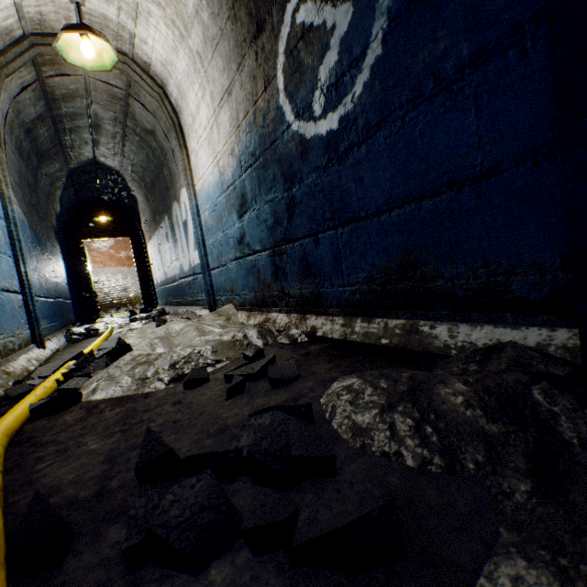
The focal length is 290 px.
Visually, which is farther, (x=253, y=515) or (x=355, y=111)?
(x=355, y=111)

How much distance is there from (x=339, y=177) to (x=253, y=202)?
99cm

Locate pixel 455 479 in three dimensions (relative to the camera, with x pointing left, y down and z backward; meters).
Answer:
(-0.29, 0.33, -0.52)

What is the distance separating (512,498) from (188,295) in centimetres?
471

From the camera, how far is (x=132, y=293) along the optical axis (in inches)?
482

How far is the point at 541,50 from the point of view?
2.54 feet

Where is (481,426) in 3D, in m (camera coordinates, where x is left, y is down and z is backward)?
(-0.38, 0.27, -0.59)

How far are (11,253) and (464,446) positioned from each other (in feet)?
11.4

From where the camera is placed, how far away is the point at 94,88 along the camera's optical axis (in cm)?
362

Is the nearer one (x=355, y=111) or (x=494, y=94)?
(x=494, y=94)

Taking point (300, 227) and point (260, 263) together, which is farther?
point (260, 263)

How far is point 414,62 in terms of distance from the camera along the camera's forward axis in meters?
1.06

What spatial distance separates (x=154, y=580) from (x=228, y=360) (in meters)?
1.16

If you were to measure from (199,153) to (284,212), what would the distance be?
1.78 meters

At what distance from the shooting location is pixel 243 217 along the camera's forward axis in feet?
8.14

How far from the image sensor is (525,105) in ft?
2.69

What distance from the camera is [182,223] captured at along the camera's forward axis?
13.8 feet

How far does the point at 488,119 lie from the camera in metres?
0.90

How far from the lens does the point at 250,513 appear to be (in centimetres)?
45

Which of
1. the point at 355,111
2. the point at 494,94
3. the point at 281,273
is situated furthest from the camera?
the point at 281,273

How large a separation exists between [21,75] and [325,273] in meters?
3.85

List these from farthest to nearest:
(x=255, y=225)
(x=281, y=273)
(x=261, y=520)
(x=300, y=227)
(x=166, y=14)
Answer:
(x=166, y=14)
(x=255, y=225)
(x=281, y=273)
(x=300, y=227)
(x=261, y=520)

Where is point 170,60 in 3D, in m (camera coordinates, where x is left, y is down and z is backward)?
(1.22, -2.31, -2.91)
